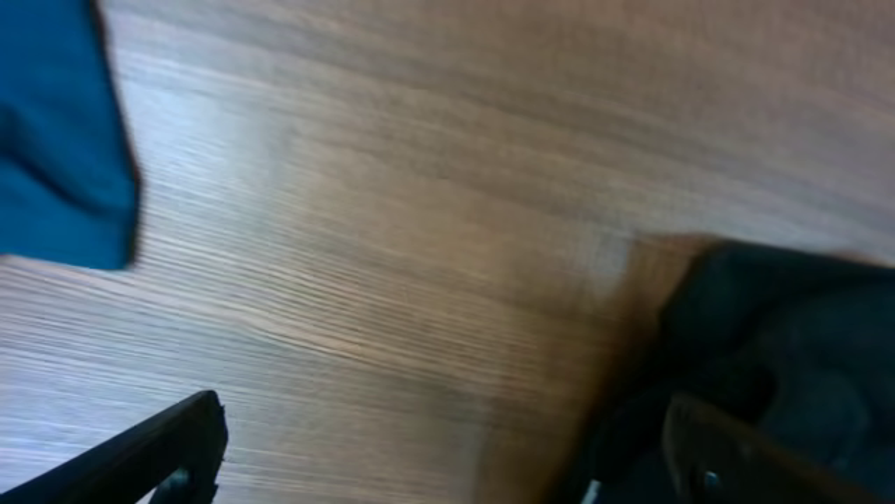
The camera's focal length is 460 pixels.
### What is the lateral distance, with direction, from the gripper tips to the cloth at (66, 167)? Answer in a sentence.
The side offset from the fingertips to the cloth at (66, 167) works out to 16.0 cm left.

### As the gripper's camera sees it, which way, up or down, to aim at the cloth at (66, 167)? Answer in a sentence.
In the wrist camera frame, the gripper points at the cloth at (66, 167) by going up.

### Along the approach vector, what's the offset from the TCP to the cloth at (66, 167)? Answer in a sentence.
Counting only the direction the gripper points, the cloth at (66, 167) is ahead of the jaw tips by 11.5 cm.

